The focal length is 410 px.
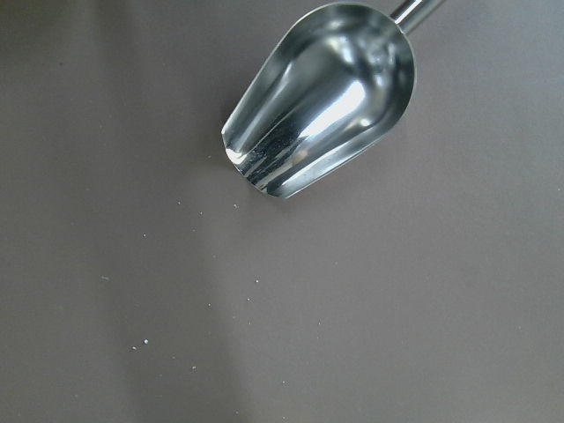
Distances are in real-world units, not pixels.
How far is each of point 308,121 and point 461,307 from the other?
7.59 inches

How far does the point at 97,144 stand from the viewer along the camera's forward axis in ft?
1.03

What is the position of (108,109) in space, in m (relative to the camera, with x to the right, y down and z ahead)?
(-0.133, -0.077, 0.311)

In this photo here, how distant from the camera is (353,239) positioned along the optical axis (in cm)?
32.2

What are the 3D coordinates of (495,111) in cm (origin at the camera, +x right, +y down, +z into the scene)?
(16.4, -7.6, 31.4)

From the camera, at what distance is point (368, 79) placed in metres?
0.28

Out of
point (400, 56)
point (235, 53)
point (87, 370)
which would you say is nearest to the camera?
point (400, 56)

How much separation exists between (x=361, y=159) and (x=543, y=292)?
183 millimetres

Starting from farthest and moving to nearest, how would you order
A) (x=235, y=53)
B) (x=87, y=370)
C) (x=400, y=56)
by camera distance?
(x=87, y=370), (x=235, y=53), (x=400, y=56)

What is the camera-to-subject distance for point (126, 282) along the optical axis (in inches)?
12.70

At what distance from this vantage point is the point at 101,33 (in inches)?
12.03

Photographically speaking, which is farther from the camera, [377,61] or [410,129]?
[410,129]

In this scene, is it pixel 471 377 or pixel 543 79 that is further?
pixel 471 377

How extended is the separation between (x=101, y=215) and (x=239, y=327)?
0.457ft

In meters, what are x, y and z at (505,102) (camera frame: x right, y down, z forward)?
(0.171, -0.083, 0.313)

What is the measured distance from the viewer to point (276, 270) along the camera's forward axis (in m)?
0.32

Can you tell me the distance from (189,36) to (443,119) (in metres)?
0.20

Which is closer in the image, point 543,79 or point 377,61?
point 377,61

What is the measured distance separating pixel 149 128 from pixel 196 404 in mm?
225

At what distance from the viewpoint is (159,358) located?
0.33 m

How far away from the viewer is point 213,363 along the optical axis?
329 millimetres

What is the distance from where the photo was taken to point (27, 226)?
0.32m

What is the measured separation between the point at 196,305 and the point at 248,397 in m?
0.09
